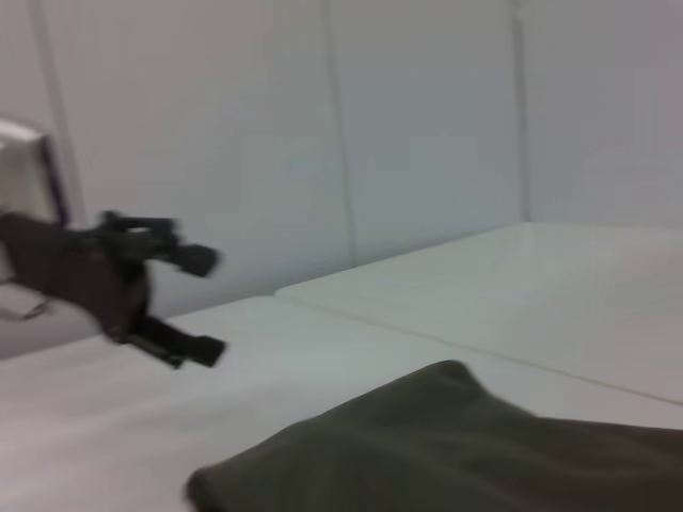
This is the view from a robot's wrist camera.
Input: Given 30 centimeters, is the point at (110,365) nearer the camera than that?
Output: No
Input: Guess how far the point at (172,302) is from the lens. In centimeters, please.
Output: 85.2
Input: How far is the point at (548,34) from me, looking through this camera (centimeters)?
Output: 109.5
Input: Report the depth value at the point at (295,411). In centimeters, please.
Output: 50.2
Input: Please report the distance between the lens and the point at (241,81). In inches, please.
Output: 34.3
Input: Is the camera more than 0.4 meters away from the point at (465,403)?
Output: Yes
